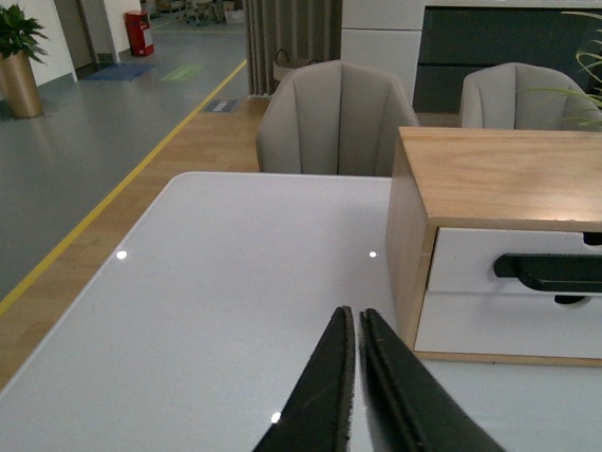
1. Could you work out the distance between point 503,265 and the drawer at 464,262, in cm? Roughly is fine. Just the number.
4
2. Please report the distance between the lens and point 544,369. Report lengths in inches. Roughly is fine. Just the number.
20
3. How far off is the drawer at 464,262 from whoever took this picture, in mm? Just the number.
423
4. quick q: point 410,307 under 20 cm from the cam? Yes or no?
no
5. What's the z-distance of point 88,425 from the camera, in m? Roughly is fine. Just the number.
0.46
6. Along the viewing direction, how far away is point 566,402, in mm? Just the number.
463
